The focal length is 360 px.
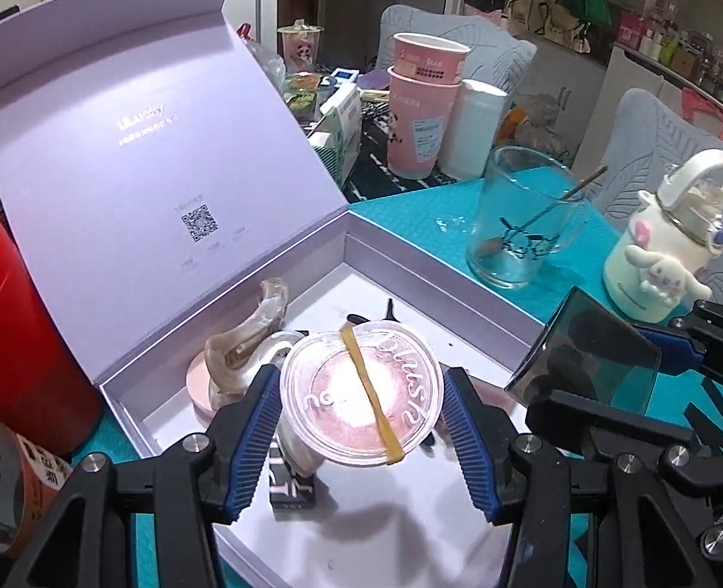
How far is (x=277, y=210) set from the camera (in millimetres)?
241

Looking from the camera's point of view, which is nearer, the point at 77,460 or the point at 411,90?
the point at 77,460

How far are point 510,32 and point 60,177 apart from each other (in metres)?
2.209

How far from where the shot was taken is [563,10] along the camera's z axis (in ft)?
4.872

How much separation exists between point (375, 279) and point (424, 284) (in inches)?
1.86

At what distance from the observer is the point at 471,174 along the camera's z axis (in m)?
0.443

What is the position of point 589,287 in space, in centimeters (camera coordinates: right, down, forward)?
(24.2, -0.5, 32.9)

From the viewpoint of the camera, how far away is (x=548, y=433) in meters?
0.092

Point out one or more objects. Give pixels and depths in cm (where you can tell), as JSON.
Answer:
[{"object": "round clear container", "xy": [360, 397]}, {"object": "open lilac gift box", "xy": [478, 309], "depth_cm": 24.8}]

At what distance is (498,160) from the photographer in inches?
10.61

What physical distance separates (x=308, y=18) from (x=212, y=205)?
3.917 m

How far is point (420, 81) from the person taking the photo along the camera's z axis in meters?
0.333

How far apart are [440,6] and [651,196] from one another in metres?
1.948

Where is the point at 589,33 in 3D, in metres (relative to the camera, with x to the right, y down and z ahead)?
(1.570, -1.743, 1.602)

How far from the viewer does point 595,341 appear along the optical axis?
3.85 inches

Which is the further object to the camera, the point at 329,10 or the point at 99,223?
the point at 329,10

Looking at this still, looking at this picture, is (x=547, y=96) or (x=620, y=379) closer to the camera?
(x=620, y=379)

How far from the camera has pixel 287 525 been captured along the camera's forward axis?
0.175 metres
